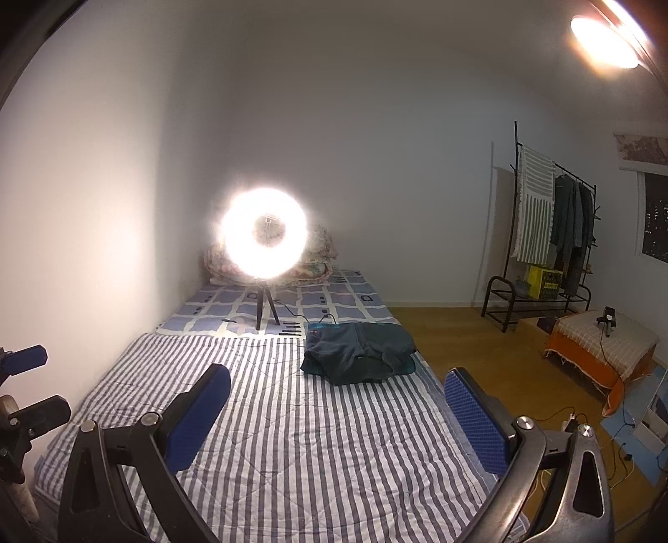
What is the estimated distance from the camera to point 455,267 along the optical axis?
7.032 ft

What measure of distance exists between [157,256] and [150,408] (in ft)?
2.21

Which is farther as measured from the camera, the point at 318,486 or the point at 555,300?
the point at 555,300

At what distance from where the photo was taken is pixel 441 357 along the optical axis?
1.41 metres

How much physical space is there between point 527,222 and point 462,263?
736 millimetres

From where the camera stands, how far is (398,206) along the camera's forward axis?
193.3cm

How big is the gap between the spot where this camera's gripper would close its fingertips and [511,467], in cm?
9.7

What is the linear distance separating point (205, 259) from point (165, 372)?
0.88m

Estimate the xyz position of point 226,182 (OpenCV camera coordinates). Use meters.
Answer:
(-0.812, -0.799, 1.671)

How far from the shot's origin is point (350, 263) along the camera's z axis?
2.03 meters

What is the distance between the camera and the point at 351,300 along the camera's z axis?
132.0cm

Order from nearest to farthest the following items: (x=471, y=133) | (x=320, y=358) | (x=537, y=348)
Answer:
(x=320, y=358), (x=537, y=348), (x=471, y=133)

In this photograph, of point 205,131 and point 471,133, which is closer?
point 205,131

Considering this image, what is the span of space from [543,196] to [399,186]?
130.5 cm

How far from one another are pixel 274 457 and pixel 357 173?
1.88 m

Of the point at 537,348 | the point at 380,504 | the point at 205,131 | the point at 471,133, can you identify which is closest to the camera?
the point at 380,504

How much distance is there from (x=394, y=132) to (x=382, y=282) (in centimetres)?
125.6

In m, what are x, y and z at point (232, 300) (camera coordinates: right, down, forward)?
(-0.510, 0.047, 1.199)

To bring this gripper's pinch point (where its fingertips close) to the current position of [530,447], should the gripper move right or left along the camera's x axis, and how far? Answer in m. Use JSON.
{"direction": "right", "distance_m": 0.055}

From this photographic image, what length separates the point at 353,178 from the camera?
5.993 ft

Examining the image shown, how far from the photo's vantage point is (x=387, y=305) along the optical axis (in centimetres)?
216.7

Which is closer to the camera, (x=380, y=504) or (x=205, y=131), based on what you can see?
(x=380, y=504)

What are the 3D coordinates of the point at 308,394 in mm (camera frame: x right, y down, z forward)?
(-66, 251, 590)

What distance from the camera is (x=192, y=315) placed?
995 mm

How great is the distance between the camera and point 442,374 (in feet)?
4.09

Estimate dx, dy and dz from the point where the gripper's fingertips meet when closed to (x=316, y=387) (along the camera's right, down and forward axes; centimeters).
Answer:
(-5.0, 20.7, 48.5)

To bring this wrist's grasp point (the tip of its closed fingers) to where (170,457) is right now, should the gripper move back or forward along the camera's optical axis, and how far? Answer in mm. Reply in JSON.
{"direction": "back", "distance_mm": 78}
